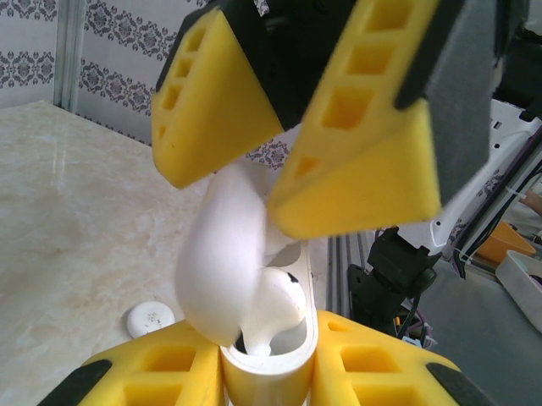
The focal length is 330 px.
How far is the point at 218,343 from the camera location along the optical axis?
0.223ft

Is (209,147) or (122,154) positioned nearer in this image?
(209,147)

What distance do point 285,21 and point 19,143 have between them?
626mm

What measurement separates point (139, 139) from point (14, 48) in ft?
0.959

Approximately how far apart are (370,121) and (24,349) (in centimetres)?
37.0

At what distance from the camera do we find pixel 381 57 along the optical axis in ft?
0.239

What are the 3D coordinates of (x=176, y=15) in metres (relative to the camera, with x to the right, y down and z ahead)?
(-0.187, -0.401, 0.696)

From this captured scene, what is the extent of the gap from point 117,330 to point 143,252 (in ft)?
0.432

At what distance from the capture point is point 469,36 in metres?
0.065

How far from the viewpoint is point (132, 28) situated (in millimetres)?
725

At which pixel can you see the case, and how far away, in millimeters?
[267,376], 64 millimeters

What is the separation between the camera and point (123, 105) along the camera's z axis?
804 millimetres

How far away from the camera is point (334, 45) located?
13.0 centimetres

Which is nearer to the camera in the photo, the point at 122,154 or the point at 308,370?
the point at 308,370

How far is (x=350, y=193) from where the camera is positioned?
73 mm

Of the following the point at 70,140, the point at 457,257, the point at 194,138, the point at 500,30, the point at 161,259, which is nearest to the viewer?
the point at 500,30

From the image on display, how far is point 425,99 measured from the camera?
6.1 centimetres

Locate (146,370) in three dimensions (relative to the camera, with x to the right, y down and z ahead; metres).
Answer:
(-0.023, 0.032, 0.064)
